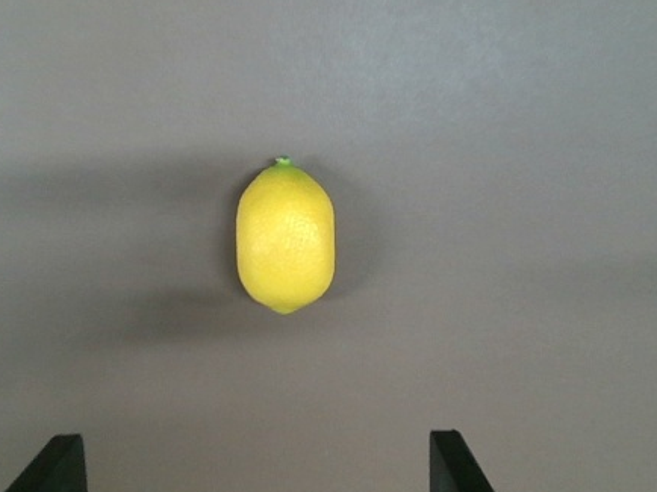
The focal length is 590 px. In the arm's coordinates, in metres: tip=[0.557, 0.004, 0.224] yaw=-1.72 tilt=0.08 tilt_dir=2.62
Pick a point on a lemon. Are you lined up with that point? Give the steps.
Lemon: pixel (286, 239)
Going straight down, the gripper lands at: (283, 275)
Gap right in the picture ≈ 0.002 m
Gap up in the picture ≈ 0.021 m
Picture right, in the arm's axes = (cos(yaw), sin(yaw)) = (cos(-1.72), sin(-1.72)) = (-0.149, -0.989)
Picture up, in the arm's axes = (-sin(yaw), cos(yaw)) = (0.989, -0.149)
Move = gap right × picture right + gap up × picture up = 0.002 × (-0.149, -0.989) + 0.021 × (0.989, -0.149) = (0.020, -0.005) m
Target = tip + move = (0.557, 0.004) + (0.020, -0.005) = (0.577, -0.001) m
Length of the move = √(0.020² + (-0.005)²) = 0.021 m
Lined up (within 0.02 m)? 0.021 ≥ 0.02, so no
